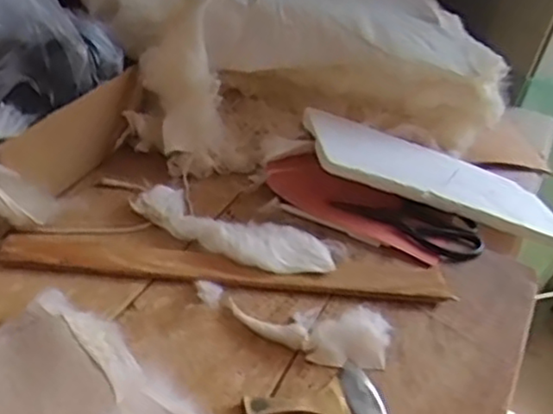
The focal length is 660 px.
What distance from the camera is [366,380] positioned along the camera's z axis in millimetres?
665

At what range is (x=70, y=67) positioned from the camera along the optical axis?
2.559 feet

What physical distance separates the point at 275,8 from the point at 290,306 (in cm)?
43.0

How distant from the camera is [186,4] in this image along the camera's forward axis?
0.919 metres

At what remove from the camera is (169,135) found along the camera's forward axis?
89.4 cm

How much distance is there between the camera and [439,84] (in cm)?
101.6

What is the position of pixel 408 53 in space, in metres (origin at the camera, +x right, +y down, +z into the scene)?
(0.178, -0.212, 0.954)

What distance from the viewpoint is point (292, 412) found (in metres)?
0.610

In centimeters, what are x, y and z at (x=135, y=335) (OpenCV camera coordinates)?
(-14.2, 13.0, 65.3)

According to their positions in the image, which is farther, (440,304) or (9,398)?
(440,304)

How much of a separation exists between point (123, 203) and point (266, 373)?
29.3cm

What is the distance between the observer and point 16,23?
0.756 metres

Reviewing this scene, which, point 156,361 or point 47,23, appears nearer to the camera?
point 156,361

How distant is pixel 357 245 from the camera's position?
32.94 inches

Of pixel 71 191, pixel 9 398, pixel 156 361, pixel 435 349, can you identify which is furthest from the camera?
pixel 71 191

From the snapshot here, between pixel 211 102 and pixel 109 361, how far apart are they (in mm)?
433

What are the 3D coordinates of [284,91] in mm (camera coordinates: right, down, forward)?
(9, -171, 999)

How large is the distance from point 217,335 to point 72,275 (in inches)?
6.85

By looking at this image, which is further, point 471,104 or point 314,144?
point 471,104

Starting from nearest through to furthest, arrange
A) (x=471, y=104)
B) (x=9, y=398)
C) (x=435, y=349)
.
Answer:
(x=9, y=398)
(x=435, y=349)
(x=471, y=104)

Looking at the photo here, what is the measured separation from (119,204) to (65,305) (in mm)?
201

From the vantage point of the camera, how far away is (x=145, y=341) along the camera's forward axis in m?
0.650

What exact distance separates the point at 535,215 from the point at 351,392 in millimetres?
563
